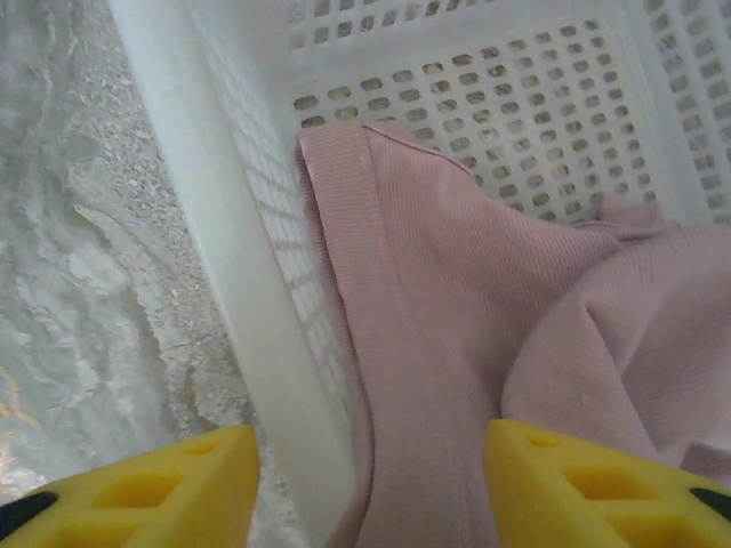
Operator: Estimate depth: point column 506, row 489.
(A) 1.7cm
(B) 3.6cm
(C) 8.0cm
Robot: (C)
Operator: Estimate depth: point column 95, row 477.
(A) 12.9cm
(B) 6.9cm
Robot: (B)
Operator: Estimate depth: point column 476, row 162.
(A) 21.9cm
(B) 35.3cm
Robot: (A)
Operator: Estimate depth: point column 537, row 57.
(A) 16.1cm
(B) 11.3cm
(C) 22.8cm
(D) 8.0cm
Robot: (C)
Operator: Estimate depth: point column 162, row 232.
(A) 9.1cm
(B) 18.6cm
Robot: (B)
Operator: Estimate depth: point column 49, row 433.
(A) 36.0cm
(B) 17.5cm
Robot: (B)
